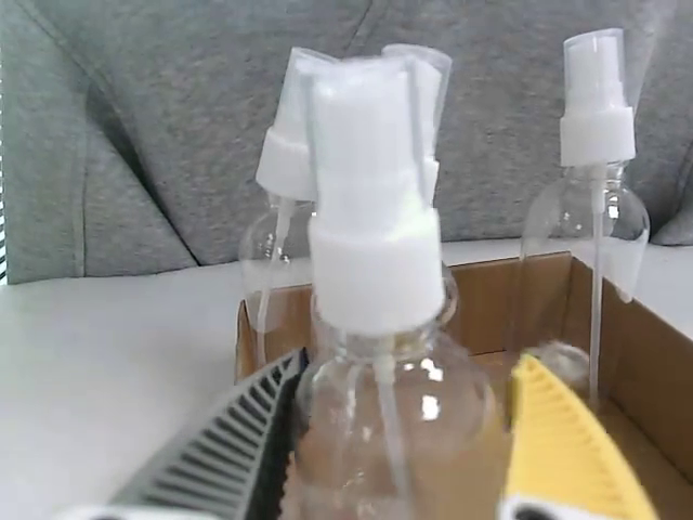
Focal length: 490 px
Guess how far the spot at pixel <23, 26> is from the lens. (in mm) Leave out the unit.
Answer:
260
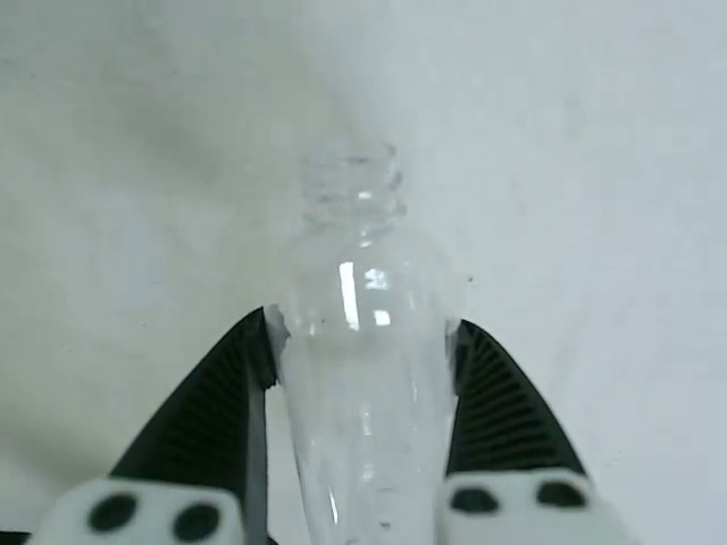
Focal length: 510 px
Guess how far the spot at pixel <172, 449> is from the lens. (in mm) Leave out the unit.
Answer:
88
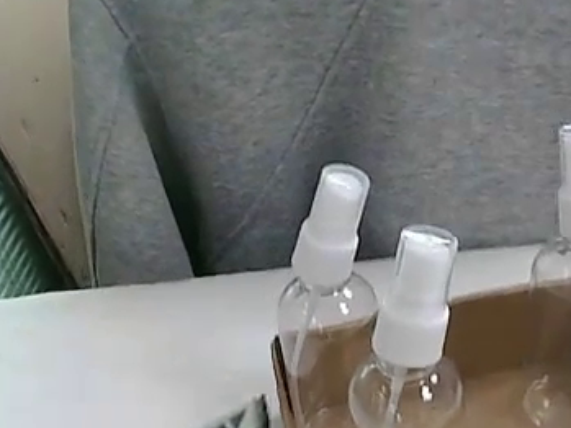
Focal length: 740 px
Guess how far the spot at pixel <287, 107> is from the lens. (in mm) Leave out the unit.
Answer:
458
